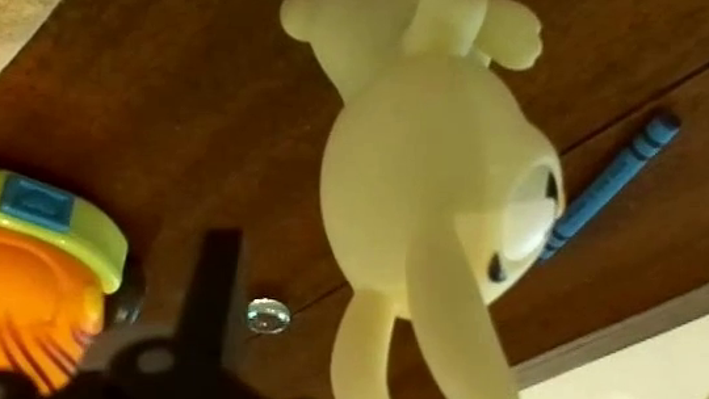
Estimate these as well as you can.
Of the point at column 313, row 169 and the point at column 477, row 71, is the latter farther from the camera?
a) No
b) Yes
a)
Tell me the distance from the viewpoint to the point at column 545, row 147.
a) 8 inches
b) 20 inches
c) 32 inches
d) 12 inches
a)
Is the point at column 596, row 374 less than 40 inches away from where the picture was taken?
a) Yes
b) No
a)
Report the depth value at the point at column 608, row 288.
a) 14 inches
b) 3 inches
c) 7 inches
d) 2 inches
a)
20 inches: is the point at column 46, row 45 farther than that from the camera?
a) No
b) Yes
a)
